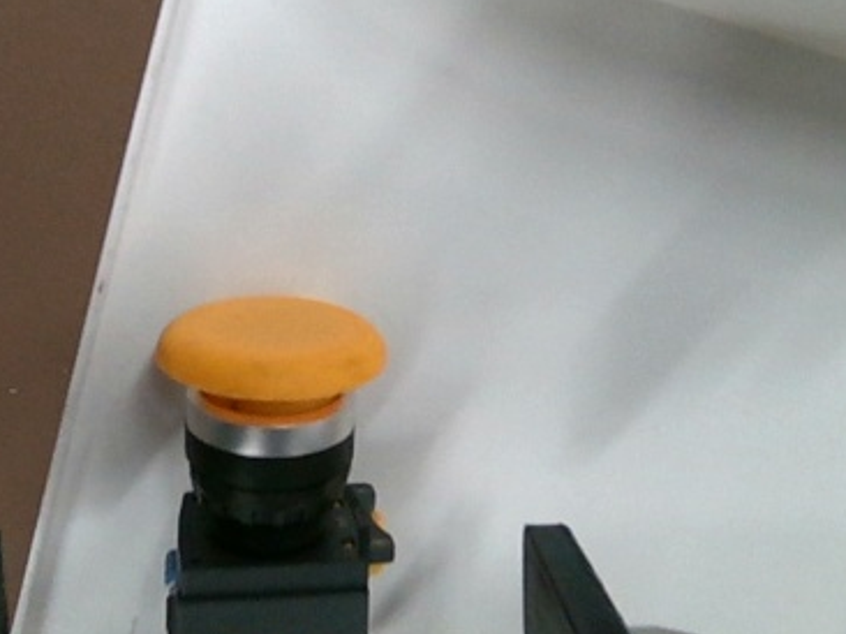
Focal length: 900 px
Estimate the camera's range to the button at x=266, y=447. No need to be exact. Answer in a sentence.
Looking through the camera, the button at x=266, y=447 is about 14 cm away.
